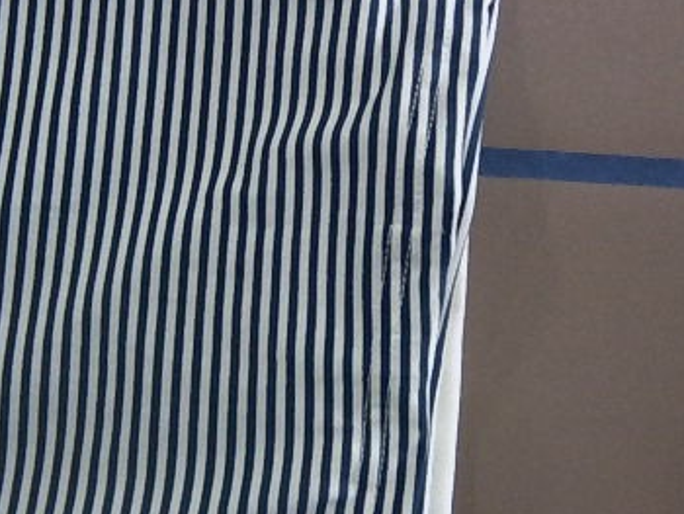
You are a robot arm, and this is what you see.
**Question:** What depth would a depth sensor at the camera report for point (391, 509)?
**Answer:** 299 mm.

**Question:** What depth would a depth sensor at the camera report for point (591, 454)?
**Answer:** 302 mm.

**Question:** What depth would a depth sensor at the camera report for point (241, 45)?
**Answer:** 306 mm.

